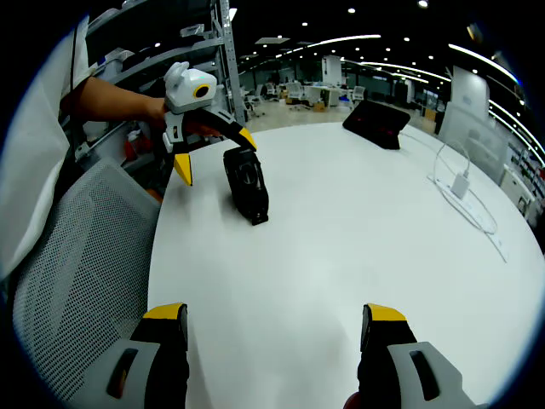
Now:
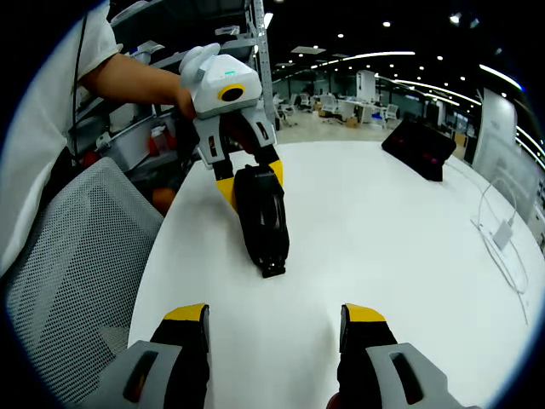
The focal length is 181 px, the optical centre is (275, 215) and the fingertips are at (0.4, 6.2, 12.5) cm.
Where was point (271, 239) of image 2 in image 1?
[254, 195]
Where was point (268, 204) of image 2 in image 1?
[251, 169]
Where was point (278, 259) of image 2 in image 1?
[261, 210]
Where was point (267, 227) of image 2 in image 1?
[251, 186]
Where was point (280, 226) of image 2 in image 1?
[260, 185]
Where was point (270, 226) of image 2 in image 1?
[253, 184]
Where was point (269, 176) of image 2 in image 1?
[250, 152]
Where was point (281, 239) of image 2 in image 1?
[262, 196]
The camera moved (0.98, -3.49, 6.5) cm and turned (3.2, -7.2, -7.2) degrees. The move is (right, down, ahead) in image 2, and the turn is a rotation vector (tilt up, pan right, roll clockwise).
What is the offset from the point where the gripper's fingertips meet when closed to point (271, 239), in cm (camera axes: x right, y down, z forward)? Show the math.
Same point in image 1: (254, 195)
Lens distortion: small
Corrected for the turn = (254, 195) rotated by (-3.2, 7.2, 7.2) degrees = (279, 204)
Parallax in y = 204 - 239 = -35 px
Pixels from centre = 204 - 215 = -11 px
Depth = (focal length * move down - pixels from centre * move ahead) / parallax = (181 * (-3.49) - (-11) * 6.5) / (-35) = (-631.69 - (-71.5)) / (-35) = -560.19 / (-35) = 16.0 cm
Right of the camera = (x - centre x) * depth / focal length = (271 - 275) * 16.0 / 181 = -0.4 cm
Down from the camera = (y - centre y) * depth / focal length = (239 - 215) * 16.0 / 181 = 2.1 cm
Offset = (right, down, depth) - fingertips = (-0.4, 2.1, 16.0) - (0.4, 6.2, 12.5) = (-0.8, -4.1, 3.5) cm
If I closed now, would that point be between the fingertips? no
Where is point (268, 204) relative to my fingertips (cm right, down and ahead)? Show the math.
Same point in image 1: (251, 169)
Lens distortion: too large to triangulate
Estimated depth ≈ 16.6 cm
Right of the camera = (x - centre x) * depth / focal length = (268 - 275) * 16.6 / 181 = -0.6 cm
Down from the camera = (y - centre y) * depth / focal length = (204 - 215) * 16.6 / 181 = -1.0 cm
Offset = (right, down, depth) - fingertips = (-0.6, -1.0, 16.6) - (0.4, 6.2, 12.5) = (-1.0, -7.2, 4.1) cm
If I closed now, would that point be between the fingertips? no
